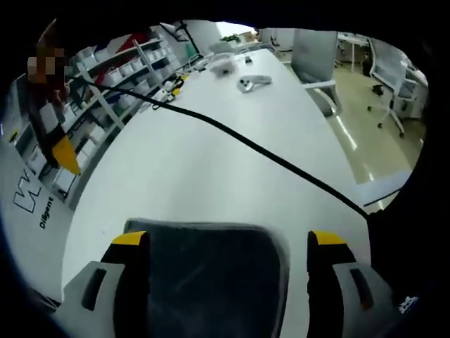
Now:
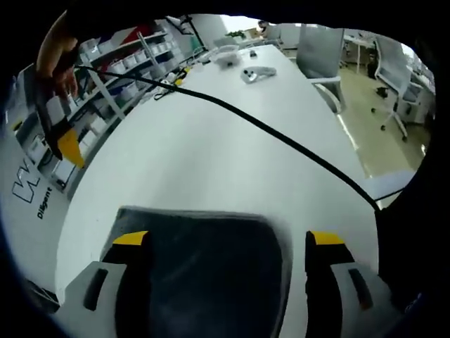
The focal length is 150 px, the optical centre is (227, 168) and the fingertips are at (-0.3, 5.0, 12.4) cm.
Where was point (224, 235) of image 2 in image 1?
[227, 244]
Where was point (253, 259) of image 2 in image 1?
[254, 265]
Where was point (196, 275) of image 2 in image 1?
[203, 281]
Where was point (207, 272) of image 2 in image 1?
[213, 278]
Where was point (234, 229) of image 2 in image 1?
[236, 238]
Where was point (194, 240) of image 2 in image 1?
[200, 250]
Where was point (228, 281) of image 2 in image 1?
[232, 285]
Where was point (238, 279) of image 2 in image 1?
[241, 283]
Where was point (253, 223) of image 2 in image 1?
[252, 233]
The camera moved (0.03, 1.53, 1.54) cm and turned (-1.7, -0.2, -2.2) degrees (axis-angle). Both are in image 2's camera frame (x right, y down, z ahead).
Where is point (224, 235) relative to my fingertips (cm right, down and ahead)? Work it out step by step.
Same point in image 1: (227, 244)
Lens distortion: small
With the camera's turn undone = (227, 244) rotated by (1.7, 0.2, 2.2) degrees = (225, 238)
Parallax in y = 238 − 235 = 3 px, too small to triangulate
Depth by eye ≈ 16.9 cm
Right of the camera ≈ -0.4 cm
Down from the camera ≈ 8.1 cm
Offset = (right, down, depth) − fingertips = (-0.4, 8.1, 16.9) − (-0.3, 5.0, 12.4) = (-0.1, 3.1, 4.5) cm
Between the fingers? no
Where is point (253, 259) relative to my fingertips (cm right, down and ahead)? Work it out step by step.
Same point in image 1: (254, 265)
Lens distortion: too large to triangulate
Depth by eye ≈ 14.1 cm
Right of the camera ≈ 2.8 cm
Down from the camera ≈ 9.9 cm
Offset = (right, down, depth) − fingertips = (2.8, 9.9, 14.1) − (-0.3, 5.0, 12.4) = (3.1, 4.9, 1.7) cm
Between the fingers? no
